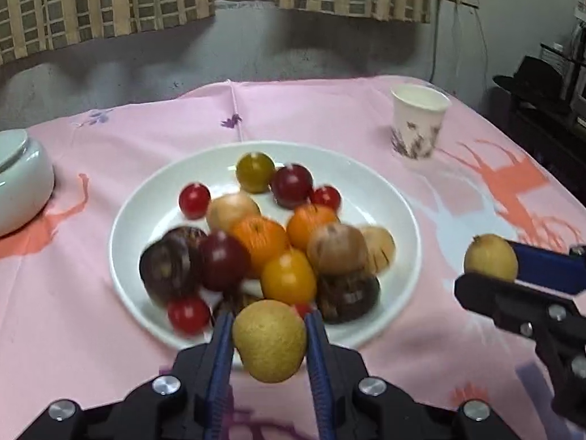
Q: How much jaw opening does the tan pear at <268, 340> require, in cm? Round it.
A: About 2 cm
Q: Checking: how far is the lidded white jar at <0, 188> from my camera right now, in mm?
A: About 278 mm
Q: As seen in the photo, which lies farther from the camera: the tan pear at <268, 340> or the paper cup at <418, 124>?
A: The paper cup
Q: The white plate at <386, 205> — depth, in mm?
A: About 308 mm
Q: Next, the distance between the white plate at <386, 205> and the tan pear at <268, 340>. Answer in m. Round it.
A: About 0.24 m
